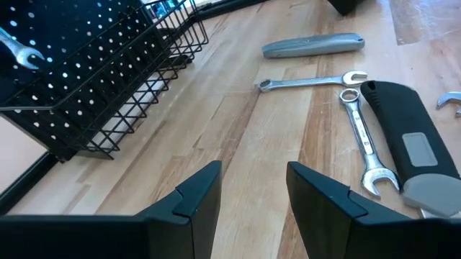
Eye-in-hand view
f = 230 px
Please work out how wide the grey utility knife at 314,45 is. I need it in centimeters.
2.8 centimeters
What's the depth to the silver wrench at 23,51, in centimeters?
29.6 centimeters
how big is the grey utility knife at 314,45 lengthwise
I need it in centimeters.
14.0 centimeters
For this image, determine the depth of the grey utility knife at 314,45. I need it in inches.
12.5 inches
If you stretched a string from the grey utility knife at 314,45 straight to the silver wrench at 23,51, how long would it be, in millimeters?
381 millimeters
